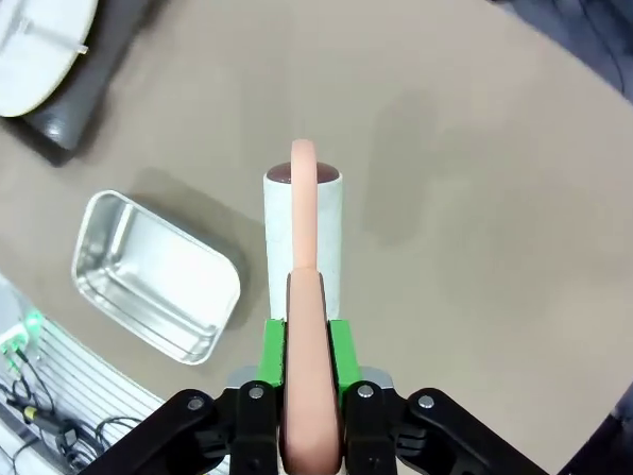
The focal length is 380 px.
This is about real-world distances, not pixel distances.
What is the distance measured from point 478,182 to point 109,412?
770mm

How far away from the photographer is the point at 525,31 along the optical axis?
0.322 m

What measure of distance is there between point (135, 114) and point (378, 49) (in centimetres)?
27.2

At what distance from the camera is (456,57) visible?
0.338 m

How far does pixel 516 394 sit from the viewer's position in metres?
0.388

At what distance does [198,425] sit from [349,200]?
0.303m

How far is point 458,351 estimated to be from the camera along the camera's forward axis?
387mm

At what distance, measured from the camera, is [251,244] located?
0.396 m

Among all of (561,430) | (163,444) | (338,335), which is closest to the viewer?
(163,444)

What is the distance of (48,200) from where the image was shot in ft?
1.395

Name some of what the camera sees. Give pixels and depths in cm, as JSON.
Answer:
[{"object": "roller", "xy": [303, 231], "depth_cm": 17.8}]

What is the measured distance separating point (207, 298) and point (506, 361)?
34.1cm

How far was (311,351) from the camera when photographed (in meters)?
0.123

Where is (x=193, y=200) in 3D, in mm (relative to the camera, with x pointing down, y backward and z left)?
(-40, -396, 130)

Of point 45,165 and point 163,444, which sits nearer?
point 163,444

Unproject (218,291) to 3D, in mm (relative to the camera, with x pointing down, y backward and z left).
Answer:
(58, -408, 106)

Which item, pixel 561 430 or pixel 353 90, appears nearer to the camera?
pixel 353 90

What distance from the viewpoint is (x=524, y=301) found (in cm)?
36.9
